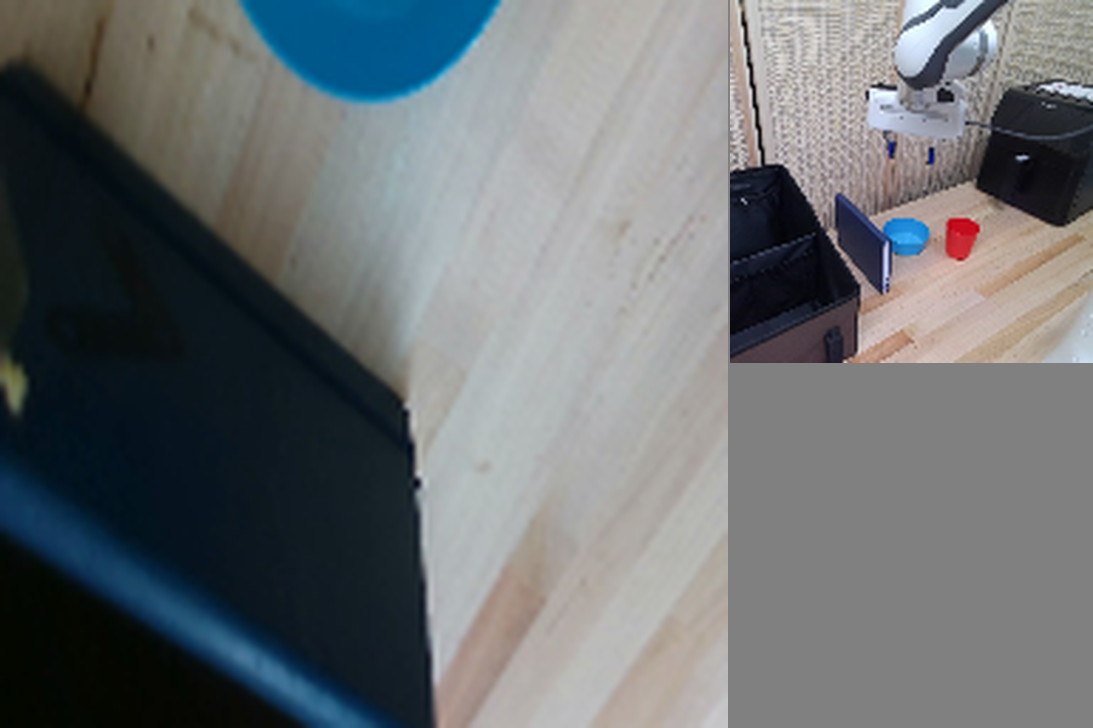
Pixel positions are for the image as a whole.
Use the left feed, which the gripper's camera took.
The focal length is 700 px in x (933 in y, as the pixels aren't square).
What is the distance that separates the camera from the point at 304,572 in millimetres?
228

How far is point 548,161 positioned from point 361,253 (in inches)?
3.60

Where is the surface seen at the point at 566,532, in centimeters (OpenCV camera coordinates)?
(11.0, 7.0, 38.8)

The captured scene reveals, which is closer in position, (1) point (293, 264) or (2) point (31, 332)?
(2) point (31, 332)

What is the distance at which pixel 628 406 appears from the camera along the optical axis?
36.1 centimetres

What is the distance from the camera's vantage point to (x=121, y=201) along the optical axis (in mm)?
284

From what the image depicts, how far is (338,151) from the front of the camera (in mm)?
320

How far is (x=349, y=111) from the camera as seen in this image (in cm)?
31.5

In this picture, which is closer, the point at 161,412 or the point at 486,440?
the point at 161,412

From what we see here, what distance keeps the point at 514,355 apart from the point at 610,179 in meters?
0.077

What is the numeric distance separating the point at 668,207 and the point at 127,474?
0.255 meters

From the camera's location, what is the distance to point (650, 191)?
324 mm

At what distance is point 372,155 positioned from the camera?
321 millimetres

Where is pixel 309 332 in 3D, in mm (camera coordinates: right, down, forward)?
(-26, -10, 329)

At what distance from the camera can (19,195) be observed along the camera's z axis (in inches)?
9.45

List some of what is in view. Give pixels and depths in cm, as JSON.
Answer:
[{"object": "blue bowl", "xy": [372, 37], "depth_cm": 30.8}, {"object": "dark blue flat panel", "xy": [201, 429], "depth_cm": 23.3}]

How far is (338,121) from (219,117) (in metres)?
0.053
